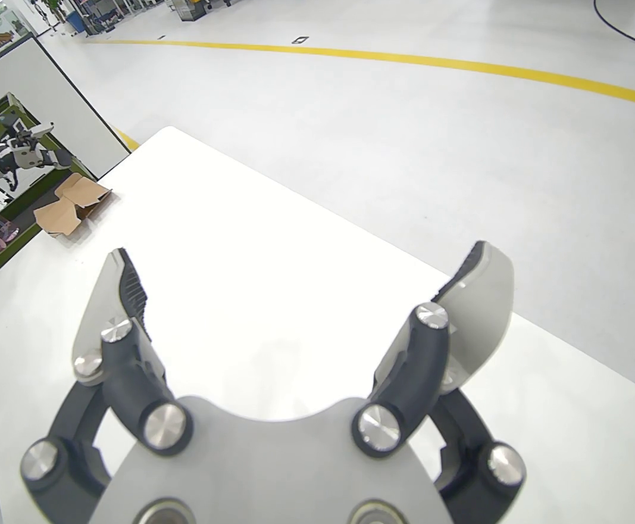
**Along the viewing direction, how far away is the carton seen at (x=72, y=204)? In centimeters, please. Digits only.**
52.6

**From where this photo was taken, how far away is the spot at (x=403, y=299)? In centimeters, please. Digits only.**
33.4

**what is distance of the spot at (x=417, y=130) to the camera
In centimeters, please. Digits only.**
133.9

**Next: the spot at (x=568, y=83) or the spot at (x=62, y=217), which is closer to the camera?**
spot at (x=62, y=217)

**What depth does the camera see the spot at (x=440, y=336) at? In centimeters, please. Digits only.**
7.6

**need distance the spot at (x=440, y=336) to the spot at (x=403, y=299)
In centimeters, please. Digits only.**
26.7

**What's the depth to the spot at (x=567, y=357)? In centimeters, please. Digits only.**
27.4

